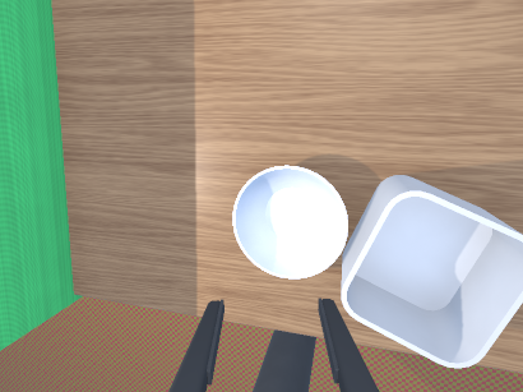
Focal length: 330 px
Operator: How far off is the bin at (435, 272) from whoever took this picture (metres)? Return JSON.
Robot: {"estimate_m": 0.34}
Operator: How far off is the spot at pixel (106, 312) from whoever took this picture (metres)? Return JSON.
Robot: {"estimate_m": 1.25}
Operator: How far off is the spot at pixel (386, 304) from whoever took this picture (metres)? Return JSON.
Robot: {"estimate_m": 0.33}
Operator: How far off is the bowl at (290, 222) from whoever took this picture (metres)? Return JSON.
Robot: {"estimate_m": 0.37}
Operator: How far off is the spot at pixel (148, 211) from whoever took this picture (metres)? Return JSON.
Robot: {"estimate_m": 0.42}
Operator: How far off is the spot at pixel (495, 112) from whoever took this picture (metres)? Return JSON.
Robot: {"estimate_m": 0.30}
